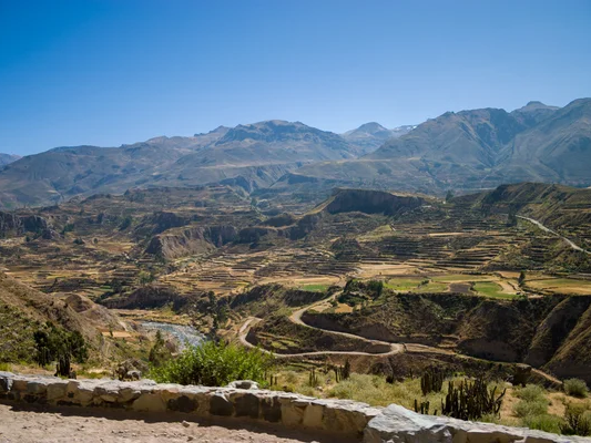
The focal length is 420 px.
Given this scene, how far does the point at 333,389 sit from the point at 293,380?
281 inches

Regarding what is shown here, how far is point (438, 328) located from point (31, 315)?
5039 cm

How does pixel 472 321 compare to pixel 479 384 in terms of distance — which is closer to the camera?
pixel 479 384

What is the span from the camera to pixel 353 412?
8.72 m

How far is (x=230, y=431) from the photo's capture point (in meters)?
9.06

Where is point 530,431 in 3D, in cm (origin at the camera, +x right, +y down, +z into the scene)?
(432, 386, 780)

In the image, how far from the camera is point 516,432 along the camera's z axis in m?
7.58

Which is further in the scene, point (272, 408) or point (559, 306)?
point (559, 306)

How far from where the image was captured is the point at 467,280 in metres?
77.3

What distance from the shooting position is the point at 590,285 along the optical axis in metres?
62.2

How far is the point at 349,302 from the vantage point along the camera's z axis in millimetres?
74240

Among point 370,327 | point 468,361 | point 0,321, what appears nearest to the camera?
point 0,321

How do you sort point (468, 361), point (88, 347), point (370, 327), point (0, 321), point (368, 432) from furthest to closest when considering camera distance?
point (370, 327)
point (468, 361)
point (88, 347)
point (0, 321)
point (368, 432)

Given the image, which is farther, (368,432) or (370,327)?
(370,327)

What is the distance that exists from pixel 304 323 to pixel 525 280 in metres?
37.3

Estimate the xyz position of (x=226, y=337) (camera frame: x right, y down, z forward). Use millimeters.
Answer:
(-12460, 21013, 76227)

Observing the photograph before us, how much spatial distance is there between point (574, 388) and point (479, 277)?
194ft

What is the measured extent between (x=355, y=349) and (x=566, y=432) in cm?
4917

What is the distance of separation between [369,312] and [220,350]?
53575 millimetres

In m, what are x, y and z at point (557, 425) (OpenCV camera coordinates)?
(7.81, 6.11, 12.67)

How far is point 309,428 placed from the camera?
919 cm

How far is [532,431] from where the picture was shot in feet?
25.4

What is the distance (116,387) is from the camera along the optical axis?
10276mm
